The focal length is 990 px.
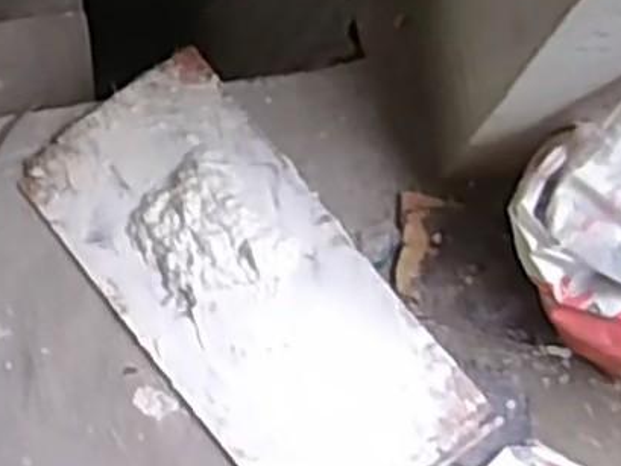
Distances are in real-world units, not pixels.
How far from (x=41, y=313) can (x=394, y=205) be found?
0.59 m

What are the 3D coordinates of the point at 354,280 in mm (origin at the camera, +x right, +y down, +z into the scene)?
(65, 76, 1592)

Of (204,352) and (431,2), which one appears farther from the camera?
(431,2)

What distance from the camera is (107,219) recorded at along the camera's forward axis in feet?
5.04

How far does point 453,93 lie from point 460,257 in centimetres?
25.6

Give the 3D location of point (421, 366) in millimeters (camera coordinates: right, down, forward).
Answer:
(167, 209, 1568)

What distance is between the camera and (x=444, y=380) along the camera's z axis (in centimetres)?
156.2

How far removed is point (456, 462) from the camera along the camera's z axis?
152.0cm

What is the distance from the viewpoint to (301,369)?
60.42 inches

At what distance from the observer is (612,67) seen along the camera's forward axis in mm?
1313

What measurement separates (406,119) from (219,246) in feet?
1.48

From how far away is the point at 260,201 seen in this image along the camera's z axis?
1.58 metres

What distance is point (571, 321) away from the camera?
147.6 centimetres

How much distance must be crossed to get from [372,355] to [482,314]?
0.19 meters

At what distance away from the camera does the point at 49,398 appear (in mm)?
1452

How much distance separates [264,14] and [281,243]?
67.7 cm

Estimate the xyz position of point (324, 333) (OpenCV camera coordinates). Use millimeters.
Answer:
(17, 157, 1557)

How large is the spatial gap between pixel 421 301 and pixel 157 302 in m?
0.41

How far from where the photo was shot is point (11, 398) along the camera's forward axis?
4.724 ft

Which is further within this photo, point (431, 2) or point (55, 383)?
point (431, 2)
